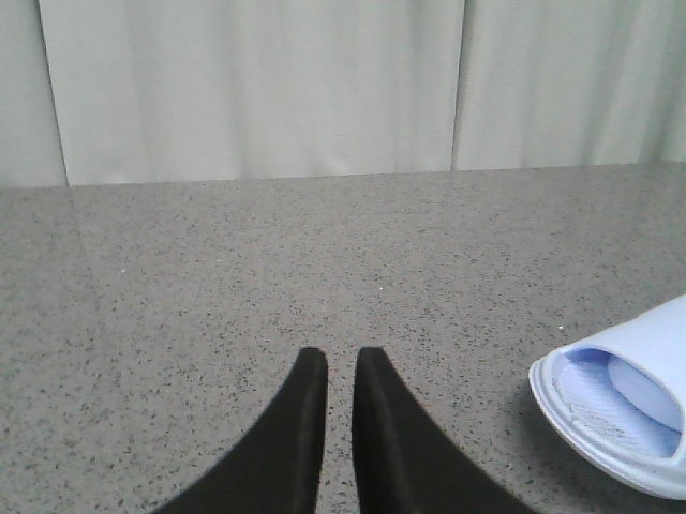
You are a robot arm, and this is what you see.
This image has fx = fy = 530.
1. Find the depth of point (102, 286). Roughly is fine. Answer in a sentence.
Relative to the camera, point (102, 286) sits at a depth of 396 millimeters.
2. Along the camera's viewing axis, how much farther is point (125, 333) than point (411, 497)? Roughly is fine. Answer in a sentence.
Measured from the camera, point (125, 333) sits behind point (411, 497) by 283 millimeters.
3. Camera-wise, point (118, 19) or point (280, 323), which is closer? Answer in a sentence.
Between point (118, 19) and point (280, 323), the one closer to the camera is point (280, 323).
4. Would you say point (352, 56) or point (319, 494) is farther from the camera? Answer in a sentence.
Of the two, point (352, 56) and point (319, 494), the farther is point (352, 56).
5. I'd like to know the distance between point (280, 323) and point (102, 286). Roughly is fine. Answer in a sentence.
Measured point to point, point (280, 323) and point (102, 286) are 143 millimeters apart.
